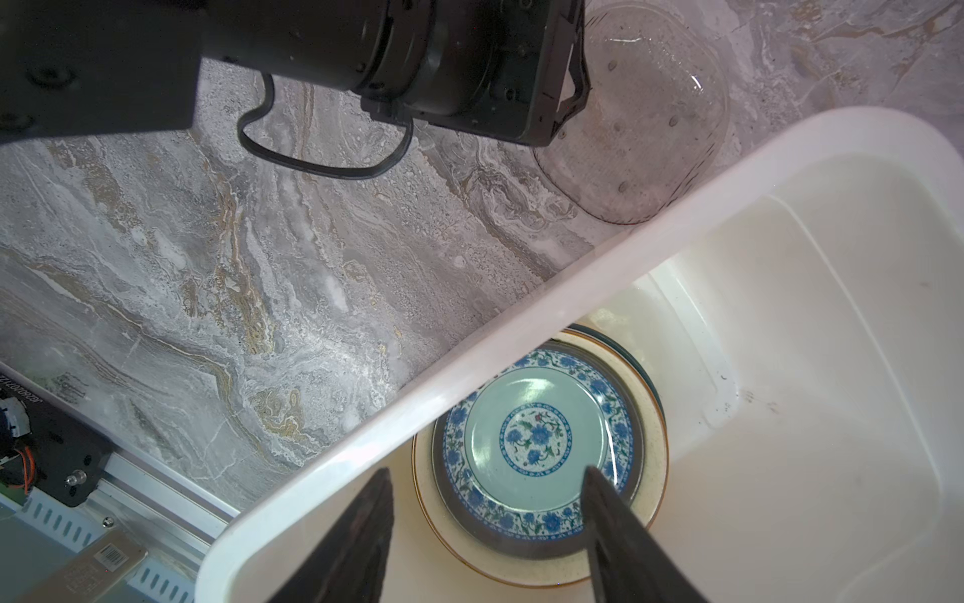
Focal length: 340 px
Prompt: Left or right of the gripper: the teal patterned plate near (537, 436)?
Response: Right

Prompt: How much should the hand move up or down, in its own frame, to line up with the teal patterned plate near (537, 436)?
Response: Down: 114mm

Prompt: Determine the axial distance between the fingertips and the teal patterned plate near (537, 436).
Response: 122mm

